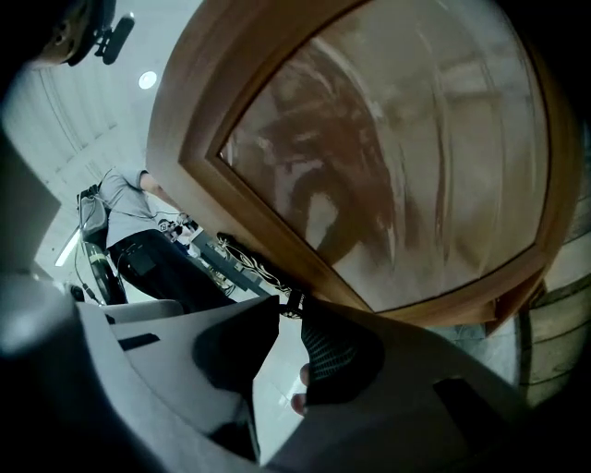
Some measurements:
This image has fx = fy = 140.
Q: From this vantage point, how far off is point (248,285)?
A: 103 cm
